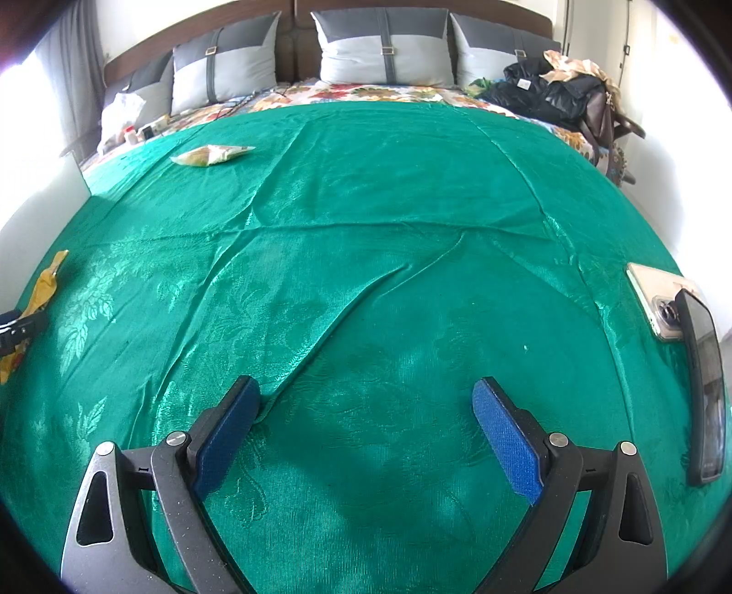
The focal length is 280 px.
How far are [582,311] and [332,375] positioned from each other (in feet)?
0.49

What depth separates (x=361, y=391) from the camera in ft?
0.37

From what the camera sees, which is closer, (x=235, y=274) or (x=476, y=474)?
(x=476, y=474)

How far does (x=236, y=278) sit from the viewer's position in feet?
0.51

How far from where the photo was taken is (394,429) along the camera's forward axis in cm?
10.4

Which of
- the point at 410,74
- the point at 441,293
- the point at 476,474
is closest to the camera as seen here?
the point at 476,474

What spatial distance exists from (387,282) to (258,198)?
134 mm

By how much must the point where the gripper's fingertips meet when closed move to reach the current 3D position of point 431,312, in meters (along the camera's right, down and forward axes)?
(0.033, -0.031, 0.007)

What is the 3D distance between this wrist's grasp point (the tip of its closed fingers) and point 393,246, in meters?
0.08

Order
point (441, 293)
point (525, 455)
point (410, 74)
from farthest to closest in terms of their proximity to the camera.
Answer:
point (410, 74) → point (441, 293) → point (525, 455)

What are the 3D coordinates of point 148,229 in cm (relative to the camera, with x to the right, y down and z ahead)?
(-19.5, -6.7, 19.7)

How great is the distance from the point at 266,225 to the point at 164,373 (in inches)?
4.63

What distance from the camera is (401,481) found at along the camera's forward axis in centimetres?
9.0

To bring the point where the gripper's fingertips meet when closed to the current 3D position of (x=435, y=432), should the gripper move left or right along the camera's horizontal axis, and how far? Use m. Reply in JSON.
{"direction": "right", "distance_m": 0.028}

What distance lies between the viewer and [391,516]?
3.23 inches

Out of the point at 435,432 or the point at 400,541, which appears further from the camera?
the point at 435,432

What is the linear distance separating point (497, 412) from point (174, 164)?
17.05 inches

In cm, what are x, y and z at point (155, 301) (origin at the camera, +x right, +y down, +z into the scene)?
(-13.3, -0.1, 14.6)

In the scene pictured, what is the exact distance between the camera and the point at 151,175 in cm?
28.3

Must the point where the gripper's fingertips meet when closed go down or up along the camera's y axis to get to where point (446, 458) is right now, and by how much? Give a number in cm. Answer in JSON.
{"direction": "down", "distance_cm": 2.5}

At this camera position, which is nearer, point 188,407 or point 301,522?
point 301,522

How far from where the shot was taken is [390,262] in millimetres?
157

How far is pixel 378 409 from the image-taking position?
109mm

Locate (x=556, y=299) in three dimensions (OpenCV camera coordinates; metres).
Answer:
(0.115, -0.002, 0.139)

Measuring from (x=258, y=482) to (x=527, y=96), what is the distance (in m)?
1.22

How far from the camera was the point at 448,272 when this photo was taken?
152 mm

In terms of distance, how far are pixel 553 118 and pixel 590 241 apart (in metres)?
0.94
